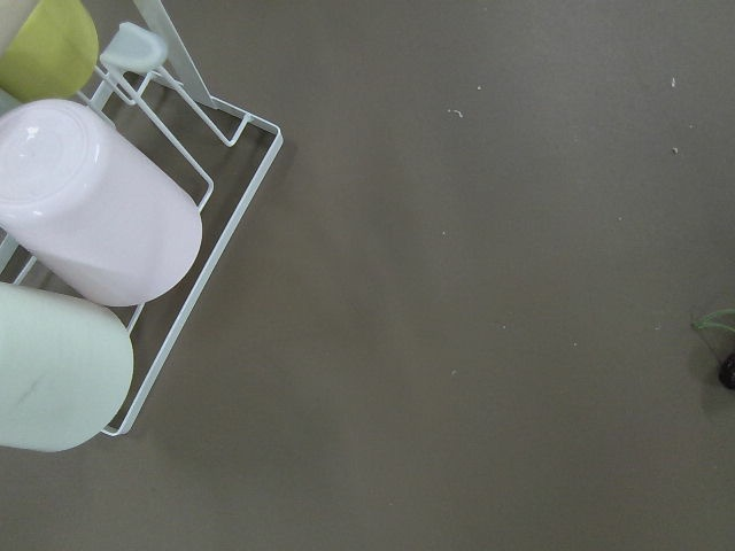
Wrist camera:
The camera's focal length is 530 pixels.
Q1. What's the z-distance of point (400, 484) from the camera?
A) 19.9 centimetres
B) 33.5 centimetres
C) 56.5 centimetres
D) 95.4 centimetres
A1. B)

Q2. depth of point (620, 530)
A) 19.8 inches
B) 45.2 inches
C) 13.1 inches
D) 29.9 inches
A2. C)

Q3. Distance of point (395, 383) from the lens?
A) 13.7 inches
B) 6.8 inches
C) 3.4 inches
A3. A)

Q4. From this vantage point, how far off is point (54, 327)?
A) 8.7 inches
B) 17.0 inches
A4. A)

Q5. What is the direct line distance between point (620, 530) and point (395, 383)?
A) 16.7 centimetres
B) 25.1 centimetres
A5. A)

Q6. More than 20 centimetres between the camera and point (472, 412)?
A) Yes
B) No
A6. A)

